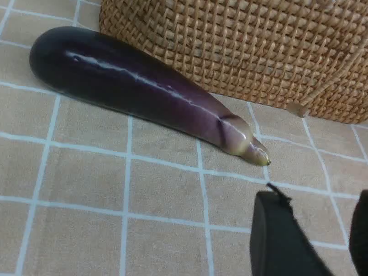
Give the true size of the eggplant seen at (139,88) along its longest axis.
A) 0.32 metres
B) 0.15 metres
B
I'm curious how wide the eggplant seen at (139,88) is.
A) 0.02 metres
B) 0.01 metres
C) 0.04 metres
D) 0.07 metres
C
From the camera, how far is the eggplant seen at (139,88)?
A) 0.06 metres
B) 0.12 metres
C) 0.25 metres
C
